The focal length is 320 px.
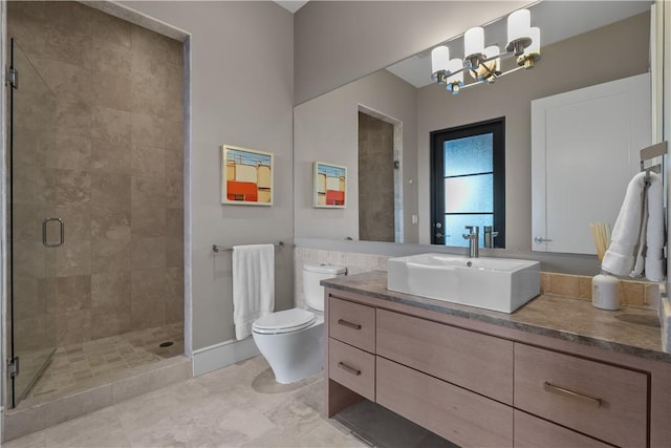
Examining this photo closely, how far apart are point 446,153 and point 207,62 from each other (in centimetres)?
179

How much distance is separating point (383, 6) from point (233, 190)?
1655 mm

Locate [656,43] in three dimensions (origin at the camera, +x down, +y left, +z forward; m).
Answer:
(-0.68, -1.22, 1.20)

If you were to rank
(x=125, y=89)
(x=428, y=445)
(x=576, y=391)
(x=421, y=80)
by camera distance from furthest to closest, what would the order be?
(x=125, y=89) > (x=421, y=80) > (x=428, y=445) > (x=576, y=391)

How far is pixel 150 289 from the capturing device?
10.3ft

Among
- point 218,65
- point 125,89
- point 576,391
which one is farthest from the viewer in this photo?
point 125,89

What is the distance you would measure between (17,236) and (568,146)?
2913 mm

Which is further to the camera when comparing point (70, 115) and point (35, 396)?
point (70, 115)

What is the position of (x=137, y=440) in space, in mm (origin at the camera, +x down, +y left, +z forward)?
(1087, 995, 1594)

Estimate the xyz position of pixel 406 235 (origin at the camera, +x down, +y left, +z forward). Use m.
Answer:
(0.08, -0.46, 2.08)

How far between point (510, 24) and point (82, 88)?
3255mm

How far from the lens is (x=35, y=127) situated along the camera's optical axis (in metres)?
2.17

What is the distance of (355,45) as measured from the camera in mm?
2342

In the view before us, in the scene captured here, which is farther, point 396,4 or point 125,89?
point 125,89

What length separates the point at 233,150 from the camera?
2.38m

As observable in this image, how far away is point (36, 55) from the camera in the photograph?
2488mm

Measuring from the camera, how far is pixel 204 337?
229 centimetres

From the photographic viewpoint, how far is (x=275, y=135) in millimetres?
2695

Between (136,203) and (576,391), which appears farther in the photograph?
(136,203)

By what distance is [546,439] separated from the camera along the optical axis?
40.1 inches

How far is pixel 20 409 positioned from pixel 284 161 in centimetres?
223

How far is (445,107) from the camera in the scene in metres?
1.88

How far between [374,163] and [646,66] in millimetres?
1427
